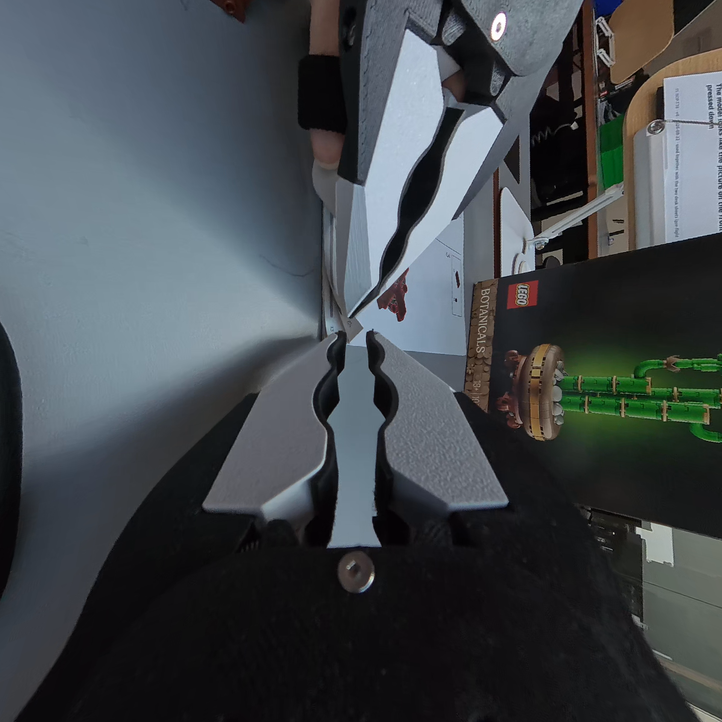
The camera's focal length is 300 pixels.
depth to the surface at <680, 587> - 2820mm.
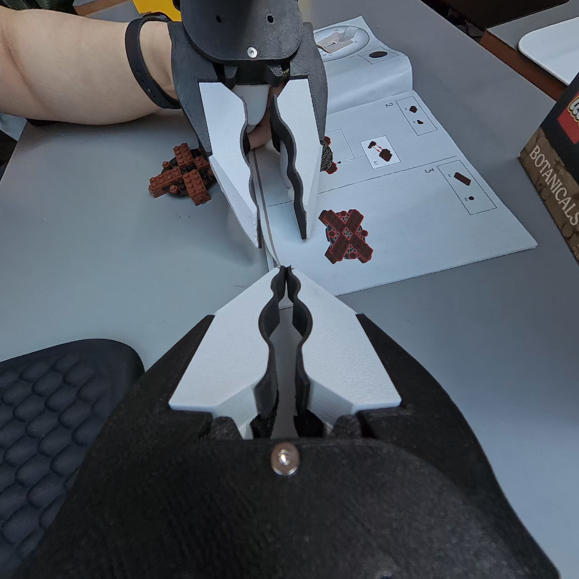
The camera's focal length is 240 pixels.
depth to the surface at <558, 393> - 126mm.
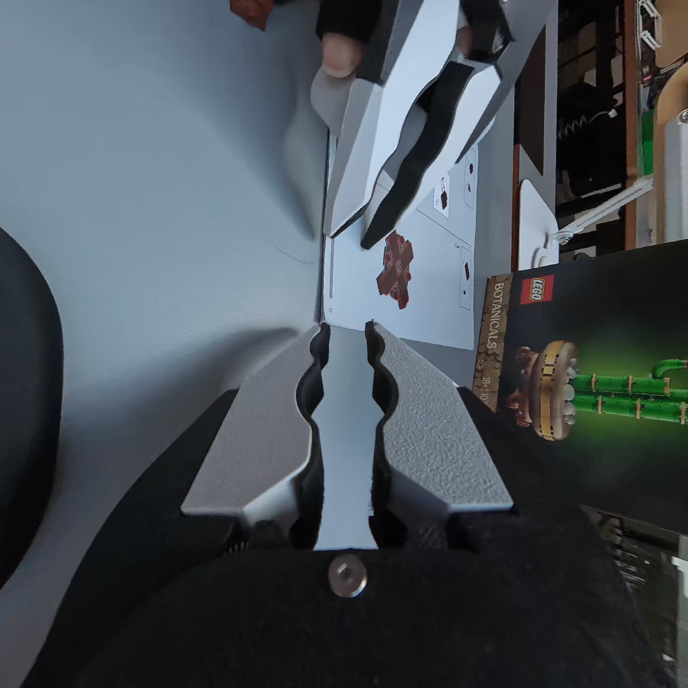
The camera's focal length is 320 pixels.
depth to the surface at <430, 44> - 125mm.
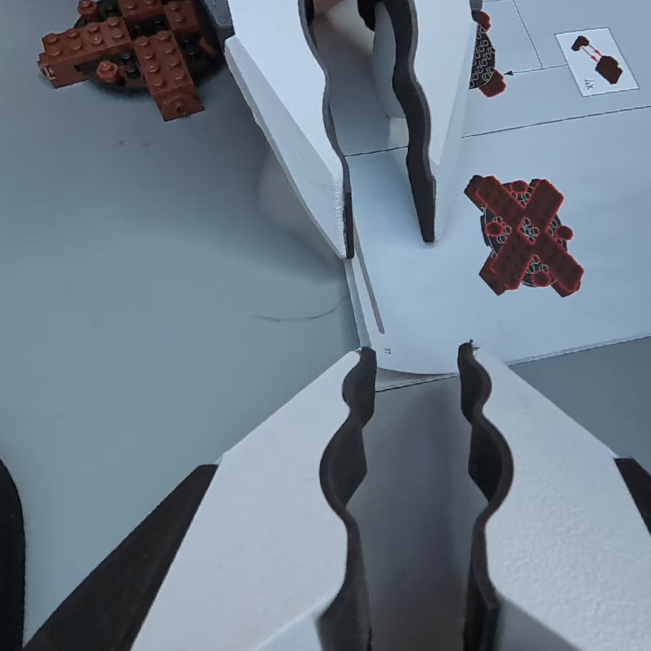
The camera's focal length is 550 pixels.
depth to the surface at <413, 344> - 173mm.
